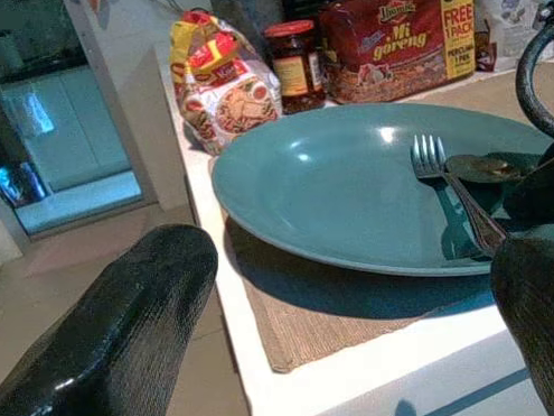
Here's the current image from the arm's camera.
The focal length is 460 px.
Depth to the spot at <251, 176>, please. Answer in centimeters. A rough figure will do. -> 32 cm
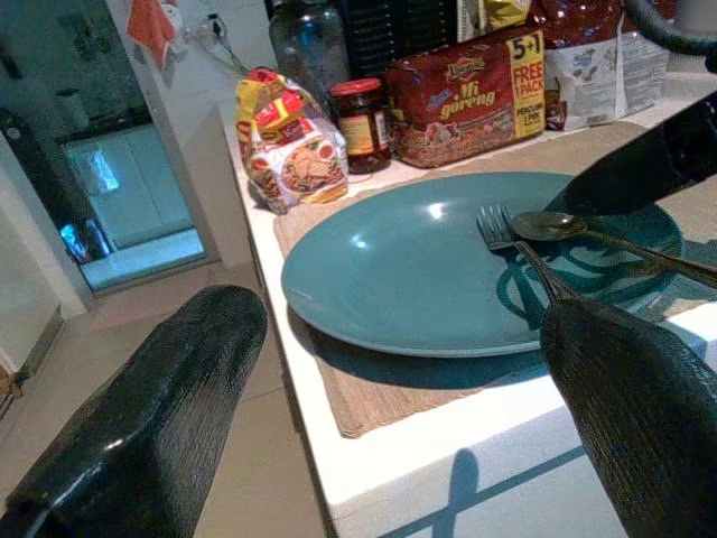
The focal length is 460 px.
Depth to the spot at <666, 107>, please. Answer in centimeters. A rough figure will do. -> 56 cm
